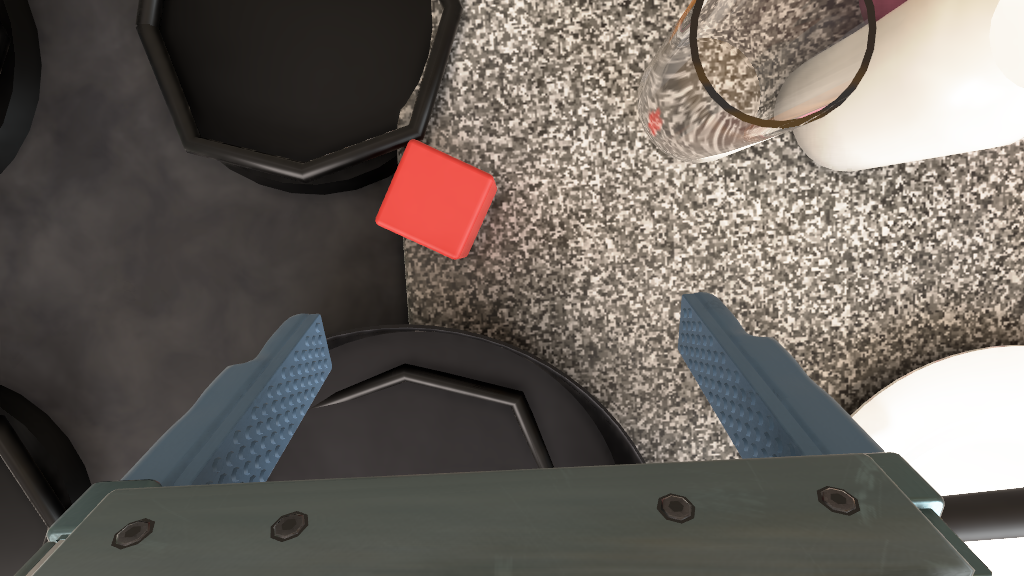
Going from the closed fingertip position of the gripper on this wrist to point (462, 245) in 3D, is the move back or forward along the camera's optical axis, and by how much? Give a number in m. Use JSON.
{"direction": "forward", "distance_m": 0.104}

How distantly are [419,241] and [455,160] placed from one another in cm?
4.5

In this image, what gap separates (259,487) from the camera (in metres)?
0.075

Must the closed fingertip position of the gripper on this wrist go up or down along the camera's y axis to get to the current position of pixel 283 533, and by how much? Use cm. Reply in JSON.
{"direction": "down", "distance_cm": 1.8}

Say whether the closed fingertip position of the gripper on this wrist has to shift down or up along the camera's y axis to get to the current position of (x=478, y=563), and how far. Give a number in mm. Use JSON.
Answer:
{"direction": "down", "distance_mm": 19}

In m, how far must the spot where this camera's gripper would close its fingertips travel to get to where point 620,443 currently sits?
0.151

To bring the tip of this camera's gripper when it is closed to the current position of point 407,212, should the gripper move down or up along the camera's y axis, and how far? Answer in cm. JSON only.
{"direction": "up", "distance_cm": 5.2}

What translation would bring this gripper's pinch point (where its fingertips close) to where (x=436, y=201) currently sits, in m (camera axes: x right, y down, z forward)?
(-0.035, -0.058, 0.101)

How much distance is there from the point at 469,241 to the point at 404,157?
0.182 feet

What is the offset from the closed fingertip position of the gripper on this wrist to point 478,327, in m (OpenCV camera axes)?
(-0.017, 0.011, 0.155)

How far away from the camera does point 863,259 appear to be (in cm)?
31.2

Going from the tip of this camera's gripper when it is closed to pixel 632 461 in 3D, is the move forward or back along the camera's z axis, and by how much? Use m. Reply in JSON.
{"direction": "forward", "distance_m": 0.116}

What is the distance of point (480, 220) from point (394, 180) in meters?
0.053

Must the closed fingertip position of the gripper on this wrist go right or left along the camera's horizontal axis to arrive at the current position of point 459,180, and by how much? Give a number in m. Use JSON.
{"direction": "left", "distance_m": 0.024}

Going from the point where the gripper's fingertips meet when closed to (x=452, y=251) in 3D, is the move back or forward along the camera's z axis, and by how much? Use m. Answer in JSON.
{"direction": "forward", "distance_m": 0.103}

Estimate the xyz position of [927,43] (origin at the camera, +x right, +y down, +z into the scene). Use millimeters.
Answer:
(164, -96, 204)

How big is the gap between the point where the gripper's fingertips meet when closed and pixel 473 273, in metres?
0.155

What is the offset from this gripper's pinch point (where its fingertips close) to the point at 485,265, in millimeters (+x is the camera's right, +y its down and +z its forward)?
(-13, -27, 152)

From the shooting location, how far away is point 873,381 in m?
0.318

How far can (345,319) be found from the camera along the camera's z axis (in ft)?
1.096
